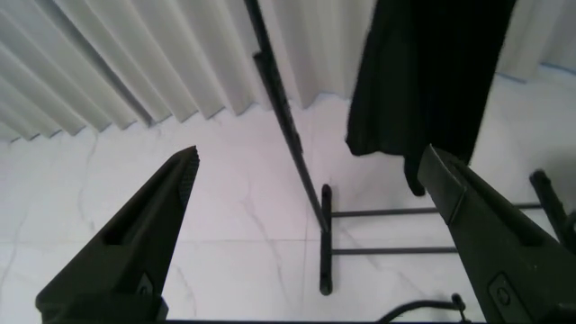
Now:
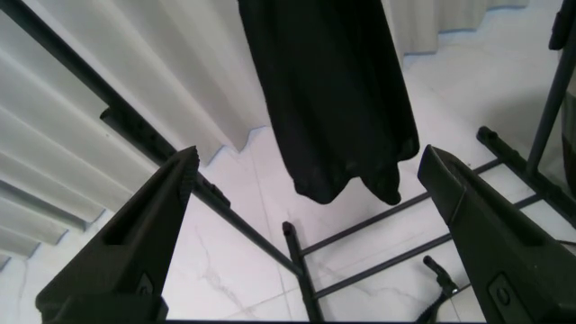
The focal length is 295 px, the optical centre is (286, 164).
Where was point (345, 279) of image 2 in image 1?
[360, 248]
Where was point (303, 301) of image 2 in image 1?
[320, 252]
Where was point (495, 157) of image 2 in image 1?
[537, 201]
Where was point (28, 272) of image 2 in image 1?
[97, 144]
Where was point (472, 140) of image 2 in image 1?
[524, 180]
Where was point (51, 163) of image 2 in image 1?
[146, 61]
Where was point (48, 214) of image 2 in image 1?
[126, 102]
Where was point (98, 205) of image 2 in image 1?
[168, 109]
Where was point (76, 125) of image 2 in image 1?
[178, 35]
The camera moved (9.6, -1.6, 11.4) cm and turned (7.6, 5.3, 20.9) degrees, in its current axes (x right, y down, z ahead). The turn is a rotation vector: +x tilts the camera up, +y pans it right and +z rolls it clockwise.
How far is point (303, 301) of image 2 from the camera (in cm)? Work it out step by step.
Match in image 1: (320, 252)
Lens distortion: small
With the camera's turn undone = (320, 252) rotated by (-7.6, -5.3, -20.9) degrees = (331, 280)
Shift in x = 331 − 303 = 28 px
Pixels from centre = 331 − 286 = 45 px
Depth = (focal length × move right − pixels from centre × move ahead) / shift = (295 × 9.6 − 45 × 11.4) / 28 = (2832 − 513) / 28 = 2319 / 28 = 82.8 cm
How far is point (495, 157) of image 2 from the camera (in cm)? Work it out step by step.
Match in image 1: (537, 201)
Lens distortion: small
With the camera's turn undone = (537, 201) rotated by (-7.6, -5.3, -20.9) degrees = (498, 154)
Shift in x = 498 − 495 = 3 px, too small to triangulate
Depth by eye ≈ 88.1 cm
